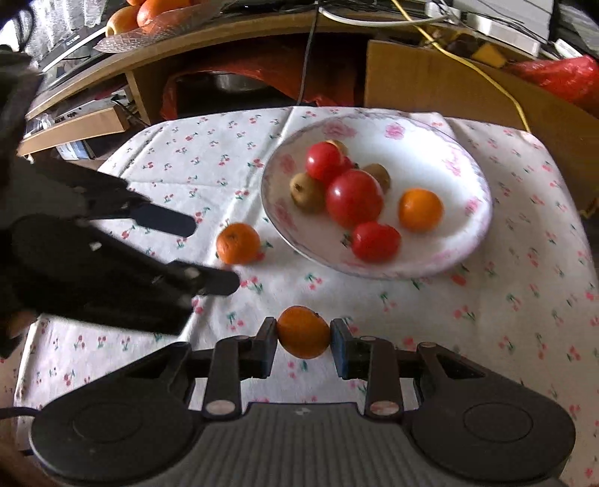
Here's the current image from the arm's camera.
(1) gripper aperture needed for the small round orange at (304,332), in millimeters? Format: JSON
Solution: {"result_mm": 29}
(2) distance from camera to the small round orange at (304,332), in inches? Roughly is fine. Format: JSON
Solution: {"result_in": 5}
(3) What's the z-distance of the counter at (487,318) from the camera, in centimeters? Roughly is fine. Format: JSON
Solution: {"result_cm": 16}
